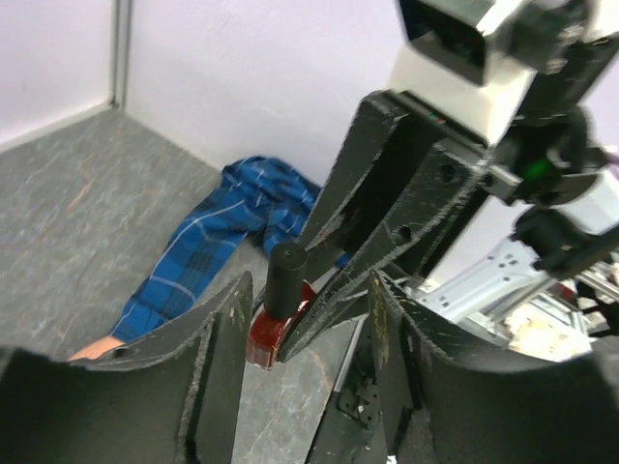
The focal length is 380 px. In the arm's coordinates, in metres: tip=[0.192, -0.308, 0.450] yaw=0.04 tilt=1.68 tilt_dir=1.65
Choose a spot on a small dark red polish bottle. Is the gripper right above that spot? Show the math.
Small dark red polish bottle: at (288, 294)
Spot straight below the gripper: (300, 297)
Offset right in the picture ≈ -0.006 m
Offset up in the picture ≈ -0.002 m
Picture right, in the arm's axes = (cos(yaw), sin(yaw)) = (cos(0.04), sin(0.04)) = (0.999, 0.040)
Picture up, in the arm's axes = (-sin(yaw), cos(yaw)) = (-0.040, 0.999)
Move = offset right × picture right + offset up × picture up = -0.006 × (0.999, 0.040) + (-0.002) × (-0.040, 0.999) = (-0.006, -0.002) m
New position = tip + move = (0.192, -0.308) + (-0.006, -0.002) = (0.186, -0.310) m
Length of the move = √((-0.006)² + (-0.002)²) = 0.006 m
Lined up (within 0.02 m)? 0.006 < 0.02, so yes
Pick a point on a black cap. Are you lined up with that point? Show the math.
Black cap: at (288, 256)
Spot straight below the gripper: (300, 297)
Offset right in the picture ≈ -0.011 m
Offset up in the picture ≈ 0.004 m
Picture right, in the arm's axes = (cos(yaw), sin(yaw)) = (cos(0.04), sin(0.04)) = (0.999, 0.040)
Picture up, in the arm's axes = (-sin(yaw), cos(yaw)) = (-0.040, 0.999)
Move = offset right × picture right + offset up × picture up = -0.011 × (0.999, 0.040) + 0.004 × (-0.040, 0.999) = (-0.011, 0.004) m
New position = tip + move = (0.192, -0.308) + (-0.011, 0.004) = (0.181, -0.304) m
Length of the move = √((-0.011)² + 0.004²) = 0.012 m
Lined up (within 0.02 m)? 0.012 < 0.02, so yes
